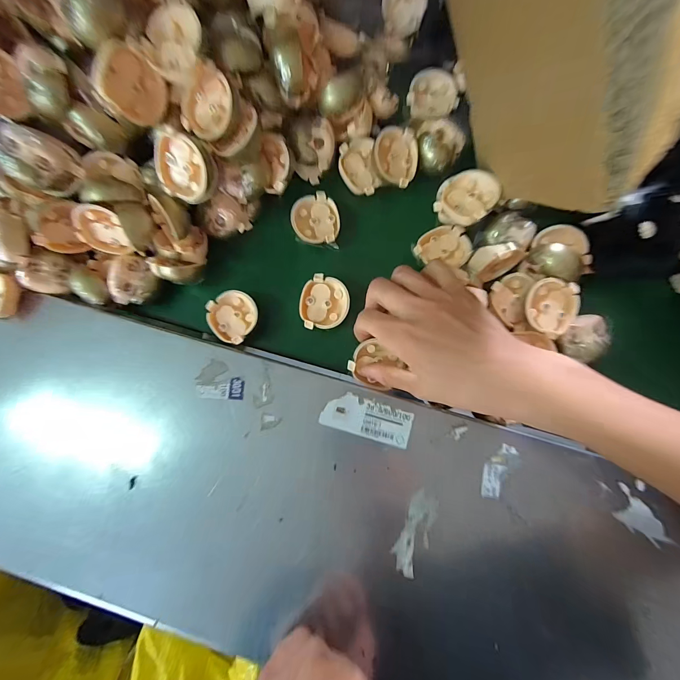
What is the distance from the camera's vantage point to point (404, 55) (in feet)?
1.112

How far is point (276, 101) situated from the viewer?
0.285 m

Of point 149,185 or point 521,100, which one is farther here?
point 149,185

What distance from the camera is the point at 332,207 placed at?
315mm

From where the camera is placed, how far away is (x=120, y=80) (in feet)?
0.801

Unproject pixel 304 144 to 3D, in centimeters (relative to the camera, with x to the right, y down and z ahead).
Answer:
(-3.3, -18.4, 29.7)

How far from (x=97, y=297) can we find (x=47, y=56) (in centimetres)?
18.5

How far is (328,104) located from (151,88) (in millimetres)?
148

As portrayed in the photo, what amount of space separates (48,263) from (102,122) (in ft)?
0.446

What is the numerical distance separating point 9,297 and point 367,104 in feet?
1.270

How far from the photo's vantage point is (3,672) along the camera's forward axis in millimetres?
498

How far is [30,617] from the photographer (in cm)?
54.3

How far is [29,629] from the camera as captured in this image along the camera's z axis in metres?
0.537

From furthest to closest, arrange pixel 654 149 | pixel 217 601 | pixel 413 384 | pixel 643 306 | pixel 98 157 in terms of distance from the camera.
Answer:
pixel 217 601
pixel 643 306
pixel 98 157
pixel 413 384
pixel 654 149

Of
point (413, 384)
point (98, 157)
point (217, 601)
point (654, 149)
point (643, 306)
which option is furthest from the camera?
point (217, 601)

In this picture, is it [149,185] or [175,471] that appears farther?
[175,471]

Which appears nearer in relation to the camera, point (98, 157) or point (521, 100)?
point (521, 100)

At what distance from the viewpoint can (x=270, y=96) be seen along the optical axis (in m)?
0.280

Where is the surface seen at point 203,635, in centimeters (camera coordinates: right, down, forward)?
(-21.6, 46.6, 49.9)

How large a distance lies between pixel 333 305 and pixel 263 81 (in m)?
0.202

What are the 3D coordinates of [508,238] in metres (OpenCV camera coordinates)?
(0.161, -0.097, 0.302)

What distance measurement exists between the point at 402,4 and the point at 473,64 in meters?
0.121

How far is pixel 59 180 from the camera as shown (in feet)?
0.915
